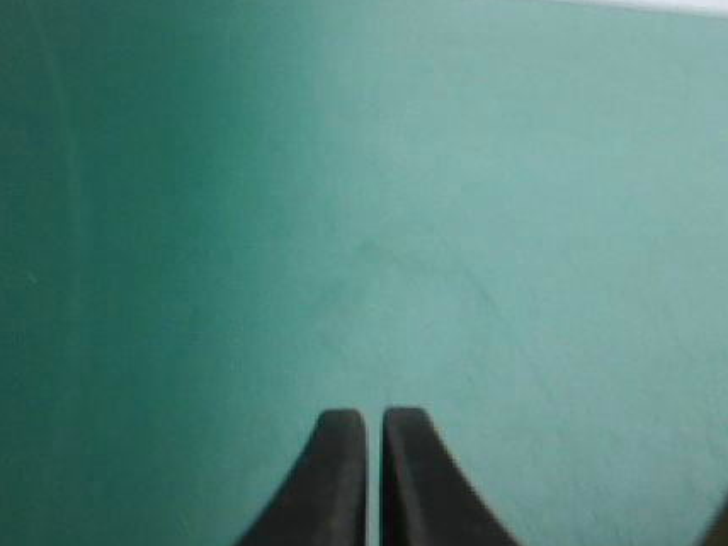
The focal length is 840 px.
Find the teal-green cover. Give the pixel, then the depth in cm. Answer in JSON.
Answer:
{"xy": [177, 223], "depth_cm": 44.2}

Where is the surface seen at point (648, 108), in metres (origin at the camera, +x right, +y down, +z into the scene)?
(0.176, -0.102, 0.517)

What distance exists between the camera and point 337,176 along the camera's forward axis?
468 mm

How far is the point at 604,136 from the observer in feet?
1.648

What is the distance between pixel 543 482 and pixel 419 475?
1.071ft

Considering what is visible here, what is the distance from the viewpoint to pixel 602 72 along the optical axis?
0.526 meters

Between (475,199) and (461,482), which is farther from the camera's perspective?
(475,199)

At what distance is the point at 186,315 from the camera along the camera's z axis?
419 mm

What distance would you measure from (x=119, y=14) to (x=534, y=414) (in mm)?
333

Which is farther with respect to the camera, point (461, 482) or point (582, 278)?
point (582, 278)

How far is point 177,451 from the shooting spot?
39.0cm

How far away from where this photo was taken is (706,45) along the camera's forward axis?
0.547m

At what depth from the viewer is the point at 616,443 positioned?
41.6 centimetres

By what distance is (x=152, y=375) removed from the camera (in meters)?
0.404

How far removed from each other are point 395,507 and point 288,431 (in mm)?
312

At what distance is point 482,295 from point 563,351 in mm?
51

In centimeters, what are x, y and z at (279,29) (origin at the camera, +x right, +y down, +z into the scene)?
(-5.1, -14.9, 51.1)

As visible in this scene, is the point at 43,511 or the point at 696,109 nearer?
the point at 43,511
